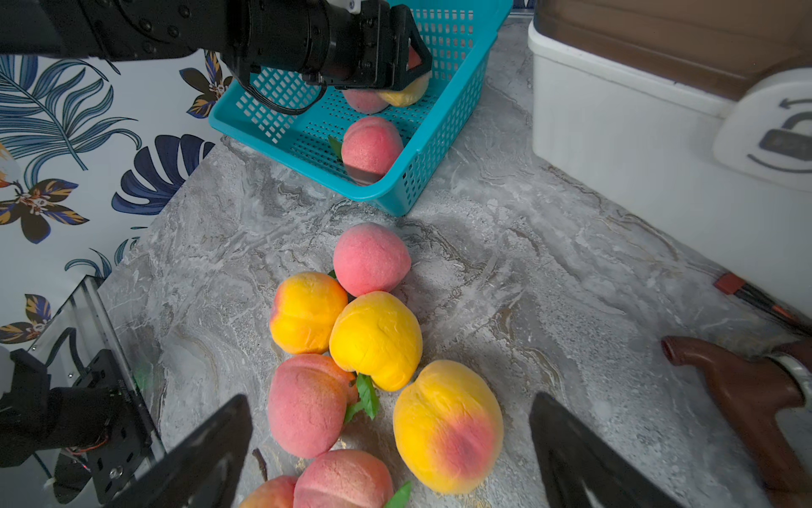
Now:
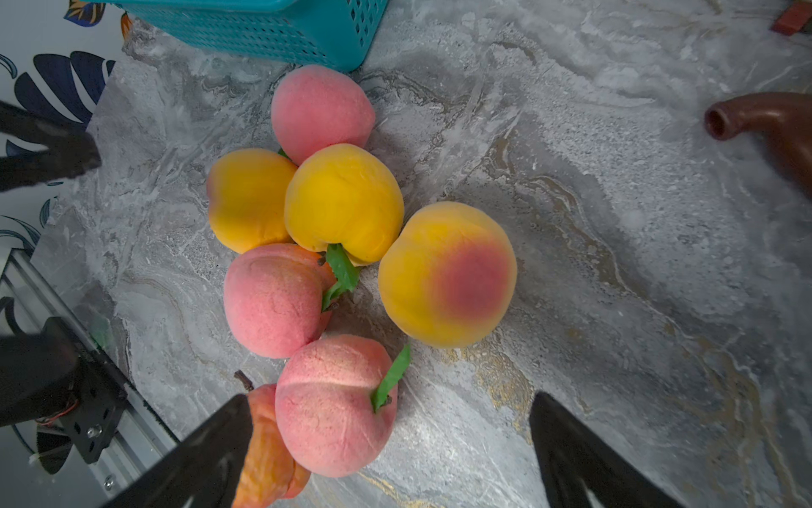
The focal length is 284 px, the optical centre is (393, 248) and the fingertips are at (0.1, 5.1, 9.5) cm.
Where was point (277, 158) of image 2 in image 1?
[331, 283]
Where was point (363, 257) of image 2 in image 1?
[385, 388]
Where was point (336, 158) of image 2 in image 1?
[378, 311]
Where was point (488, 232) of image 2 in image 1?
[483, 408]
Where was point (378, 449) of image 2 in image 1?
out of view
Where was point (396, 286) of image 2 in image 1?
[407, 434]
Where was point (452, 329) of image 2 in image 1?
[446, 482]
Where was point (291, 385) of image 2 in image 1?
[310, 490]
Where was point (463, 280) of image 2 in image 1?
[459, 445]
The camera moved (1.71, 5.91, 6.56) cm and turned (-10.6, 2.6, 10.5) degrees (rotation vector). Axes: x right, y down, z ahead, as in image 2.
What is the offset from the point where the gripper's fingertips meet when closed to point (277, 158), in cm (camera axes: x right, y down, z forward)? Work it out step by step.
In image 1: (331, 283)
Lens distortion: small, but non-square pixels can throw off triangulation
Depth: about 22.4 cm
Right of the camera: about -9.1 cm
Down from the camera: about -6.6 cm
From the fingertips = (right, down, depth) - fingertips = (-9.1, -6.6, 22.4) - (0.1, 5.1, 9.5) = (-9.2, -11.7, 12.9) cm
Between the fingers? no
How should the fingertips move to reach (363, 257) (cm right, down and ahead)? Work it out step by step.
In image 1: (385, 388)
Lens distortion: small, but non-square pixels can throw off triangulation
Depth: about 18.8 cm
Right of the camera = (x - centre x) * depth / focal length = (363 - 393) * 18.8 / 284 = -2.0 cm
Down from the camera = (y - centre y) * depth / focal length = (257 - 248) * 18.8 / 284 = 0.6 cm
From the fingertips = (right, down, depth) - fingertips = (-2.0, 0.6, 18.8) - (0.1, 5.1, 9.5) = (-2.1, -4.5, 9.3) cm
Between the fingers? no
